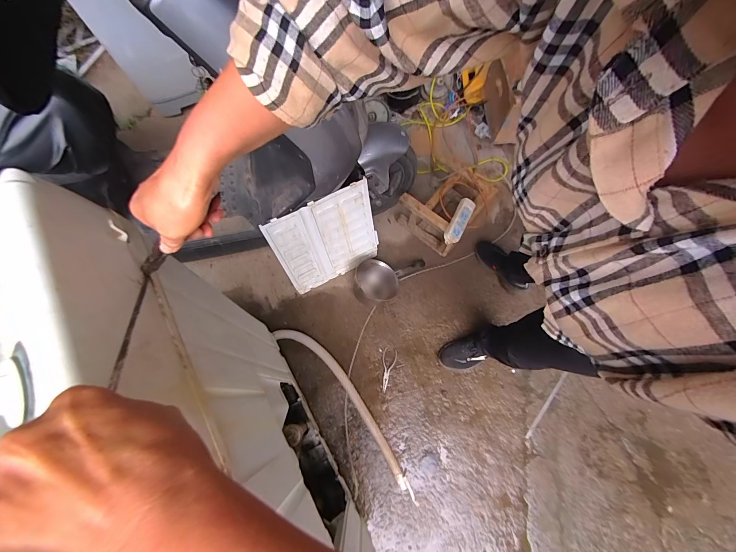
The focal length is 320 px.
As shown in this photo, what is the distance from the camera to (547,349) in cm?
70.8

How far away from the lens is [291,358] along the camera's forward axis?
1.16 m

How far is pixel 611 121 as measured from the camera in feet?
0.50

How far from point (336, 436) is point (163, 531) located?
1079 millimetres

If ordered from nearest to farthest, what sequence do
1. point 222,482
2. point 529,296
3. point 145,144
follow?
point 222,482
point 529,296
point 145,144

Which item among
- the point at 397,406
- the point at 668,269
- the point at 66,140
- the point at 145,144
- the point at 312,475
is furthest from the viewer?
the point at 145,144

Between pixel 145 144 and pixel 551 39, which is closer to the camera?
pixel 551 39

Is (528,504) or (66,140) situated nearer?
(66,140)

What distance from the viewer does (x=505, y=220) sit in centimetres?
133.6

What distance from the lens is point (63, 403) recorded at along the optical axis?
0.504 feet

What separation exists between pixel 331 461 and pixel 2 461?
3.194 ft

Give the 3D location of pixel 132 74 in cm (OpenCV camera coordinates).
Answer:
(-85.6, -73.4, 116.0)

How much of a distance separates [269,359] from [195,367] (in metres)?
0.46

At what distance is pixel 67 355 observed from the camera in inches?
9.46

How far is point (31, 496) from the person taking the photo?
4.98 inches

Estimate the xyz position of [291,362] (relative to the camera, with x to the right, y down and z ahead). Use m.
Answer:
(-0.278, 0.315, 1.159)

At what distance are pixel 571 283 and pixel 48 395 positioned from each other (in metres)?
0.41

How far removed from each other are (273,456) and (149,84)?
144.0 cm

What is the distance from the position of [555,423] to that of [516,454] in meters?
0.17

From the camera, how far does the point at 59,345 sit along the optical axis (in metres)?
0.24

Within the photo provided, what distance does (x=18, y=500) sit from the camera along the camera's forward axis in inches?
4.94

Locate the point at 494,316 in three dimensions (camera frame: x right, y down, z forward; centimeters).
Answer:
(48.0, 15.4, 121.2)

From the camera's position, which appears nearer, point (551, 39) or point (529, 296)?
point (551, 39)
